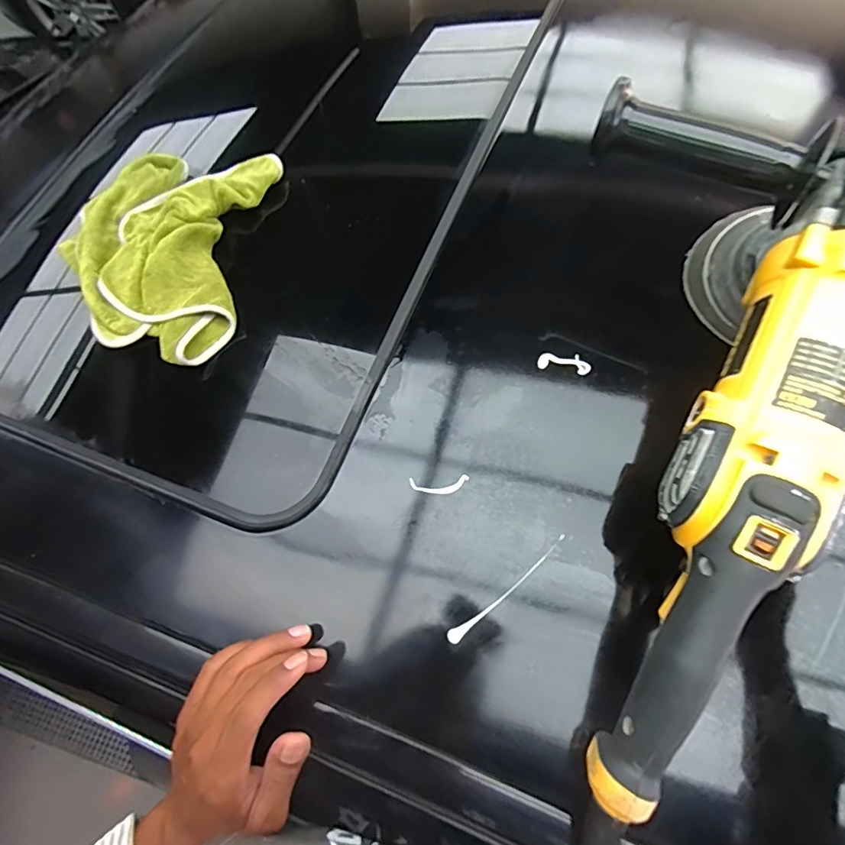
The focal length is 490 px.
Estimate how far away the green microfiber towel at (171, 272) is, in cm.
49.3
